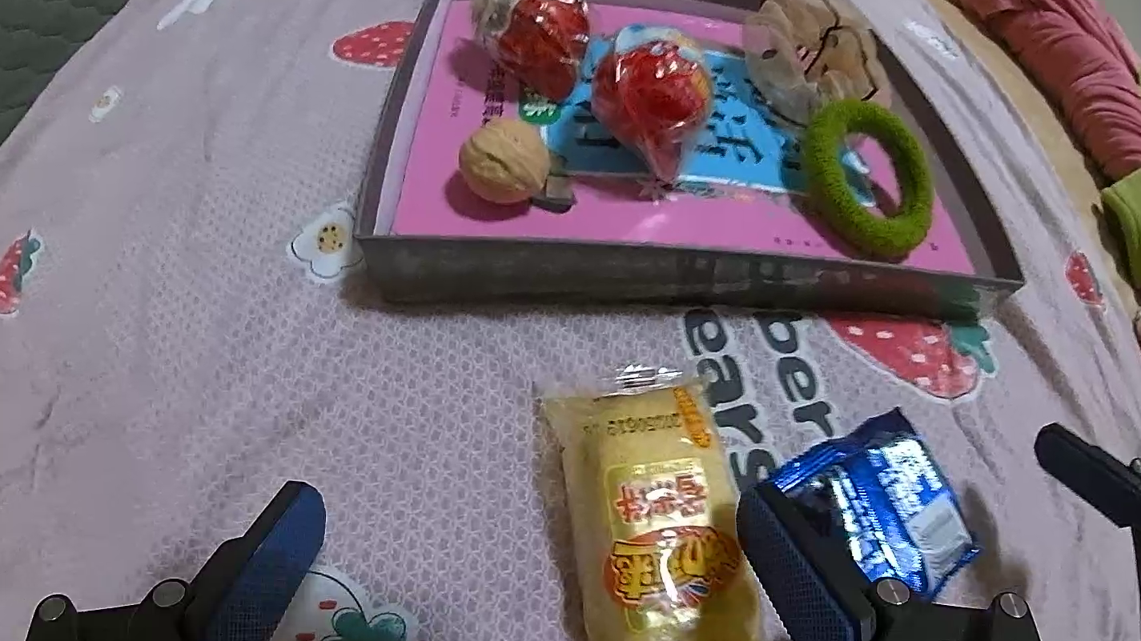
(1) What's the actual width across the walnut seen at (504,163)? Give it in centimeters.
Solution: about 3.4 cm
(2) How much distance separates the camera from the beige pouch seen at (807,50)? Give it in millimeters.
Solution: about 207 mm
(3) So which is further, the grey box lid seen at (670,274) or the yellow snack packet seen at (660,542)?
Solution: the grey box lid
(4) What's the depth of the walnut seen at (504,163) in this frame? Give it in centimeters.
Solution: about 16.7 cm
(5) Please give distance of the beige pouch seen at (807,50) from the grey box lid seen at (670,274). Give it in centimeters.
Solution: about 17.9 cm
